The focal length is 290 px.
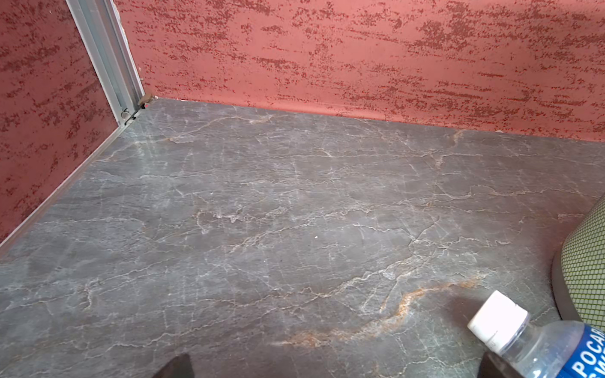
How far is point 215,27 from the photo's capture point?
1.307 ft

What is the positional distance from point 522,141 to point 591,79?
123 mm

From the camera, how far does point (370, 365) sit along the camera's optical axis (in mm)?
179

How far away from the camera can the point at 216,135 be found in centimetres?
36.9

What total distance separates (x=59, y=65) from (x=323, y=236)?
0.350m

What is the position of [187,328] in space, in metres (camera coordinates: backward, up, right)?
(-0.199, -0.088, -0.076)

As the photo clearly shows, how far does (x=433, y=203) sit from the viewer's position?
0.290 metres

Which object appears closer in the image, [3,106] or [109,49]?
[3,106]

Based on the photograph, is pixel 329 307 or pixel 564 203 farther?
pixel 564 203

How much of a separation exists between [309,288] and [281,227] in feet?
0.211

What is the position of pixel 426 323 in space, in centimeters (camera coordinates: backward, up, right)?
(-19.8, -9.3, 9.1)

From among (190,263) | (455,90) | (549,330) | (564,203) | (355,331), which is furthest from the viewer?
(455,90)

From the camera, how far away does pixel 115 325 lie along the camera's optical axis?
20.2cm

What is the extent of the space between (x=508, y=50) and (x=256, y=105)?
14.17 inches

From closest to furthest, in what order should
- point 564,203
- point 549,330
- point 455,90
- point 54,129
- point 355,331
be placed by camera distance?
point 549,330 → point 355,331 → point 564,203 → point 54,129 → point 455,90

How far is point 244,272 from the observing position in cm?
23.0

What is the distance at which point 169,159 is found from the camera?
33.3 centimetres

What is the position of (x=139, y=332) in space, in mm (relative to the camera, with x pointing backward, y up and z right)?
(-198, -88, -105)

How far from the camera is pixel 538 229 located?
0.266 m

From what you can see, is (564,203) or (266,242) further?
(564,203)

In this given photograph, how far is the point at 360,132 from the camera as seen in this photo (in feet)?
1.269

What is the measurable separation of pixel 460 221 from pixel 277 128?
24.4 centimetres

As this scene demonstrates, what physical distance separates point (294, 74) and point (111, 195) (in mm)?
265
